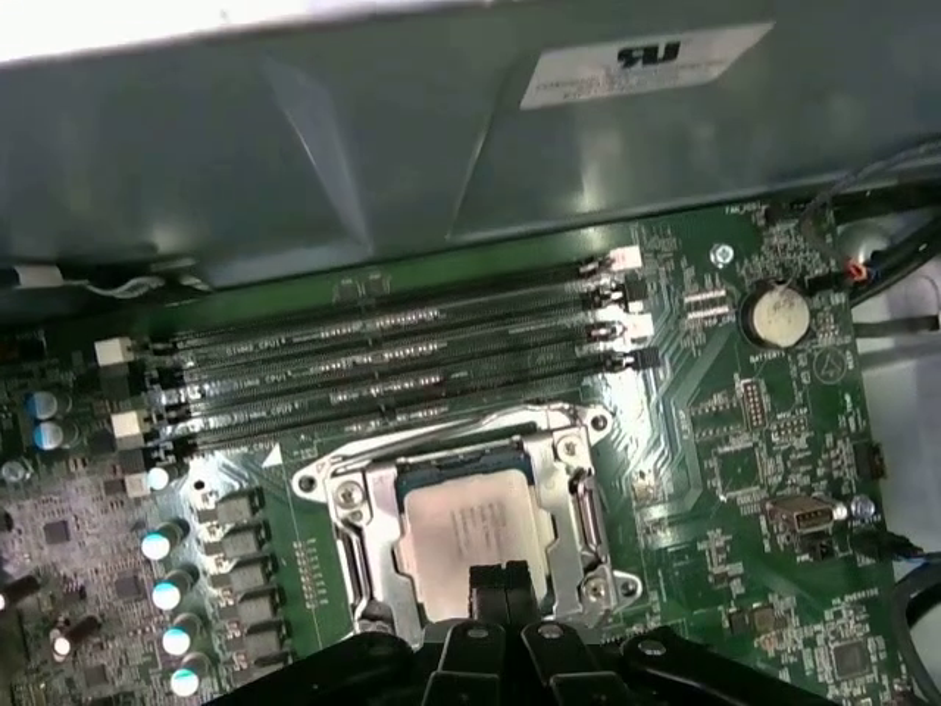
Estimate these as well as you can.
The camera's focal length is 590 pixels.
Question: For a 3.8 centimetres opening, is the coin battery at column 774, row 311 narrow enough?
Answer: yes

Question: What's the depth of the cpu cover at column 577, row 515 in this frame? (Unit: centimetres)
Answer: around 18.4 centimetres

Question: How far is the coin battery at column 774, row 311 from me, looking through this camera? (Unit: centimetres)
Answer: around 19.0 centimetres

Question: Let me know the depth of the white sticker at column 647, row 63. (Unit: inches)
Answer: around 2.9 inches

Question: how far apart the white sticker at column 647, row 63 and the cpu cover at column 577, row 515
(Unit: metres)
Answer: around 0.140 metres

